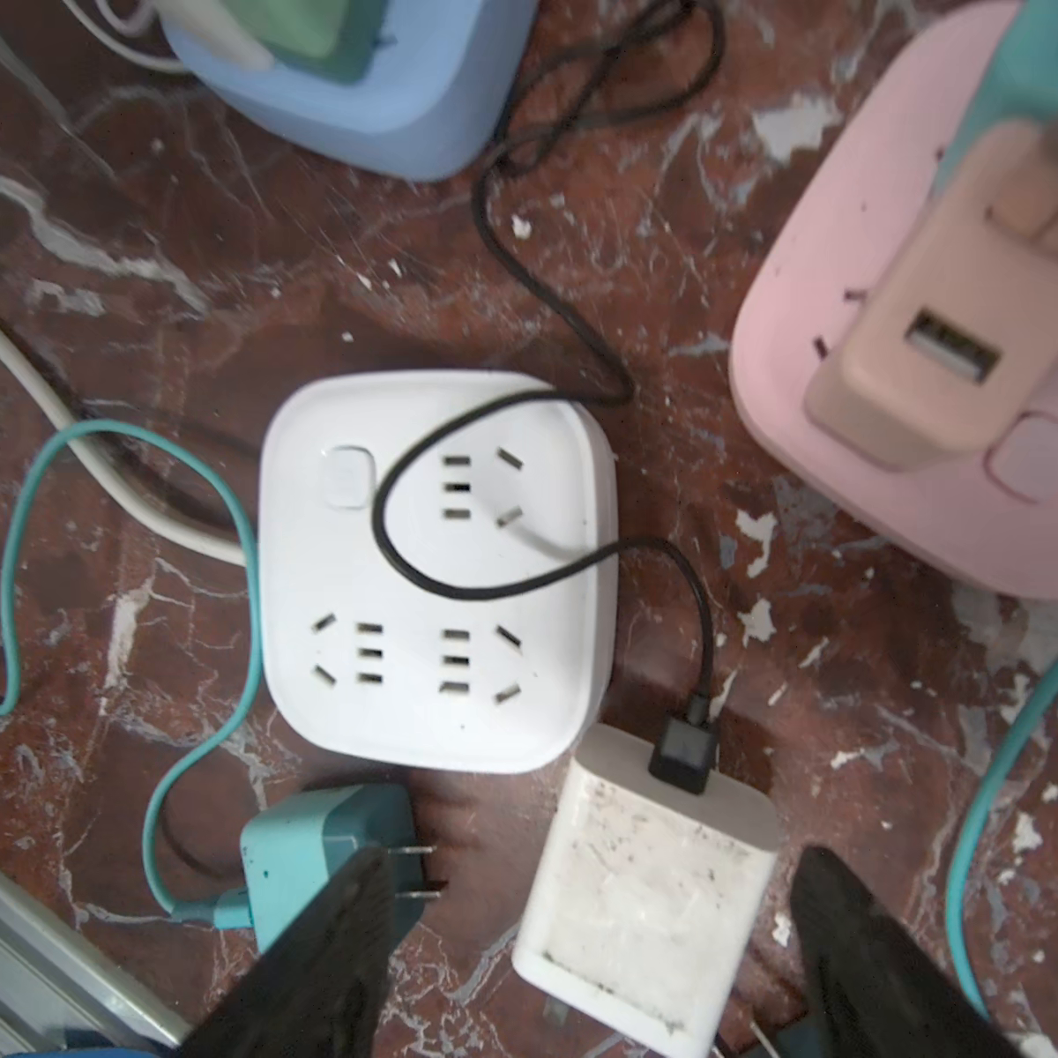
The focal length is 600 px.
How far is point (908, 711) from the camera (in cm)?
15.9
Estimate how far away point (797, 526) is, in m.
0.163
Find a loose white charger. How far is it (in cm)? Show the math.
Pixel: (650, 897)
Opposite edges: (540, 857), (751, 932)
Size in pixels = √((751 − 540)² + (932 − 857)²) = 224 px
Real size ≈ 5.3 cm
Distance from the camera = focal length × real size ÷ size in pixels = 600 × 5.3 ÷ 224 = 14.2 cm
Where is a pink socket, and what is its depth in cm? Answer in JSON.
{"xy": [1043, 540], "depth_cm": 12.3}
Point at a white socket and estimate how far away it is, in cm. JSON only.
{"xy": [437, 569], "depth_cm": 15.5}
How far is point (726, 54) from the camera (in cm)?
16.2
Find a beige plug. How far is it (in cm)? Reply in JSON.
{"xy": [942, 311], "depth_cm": 8.4}
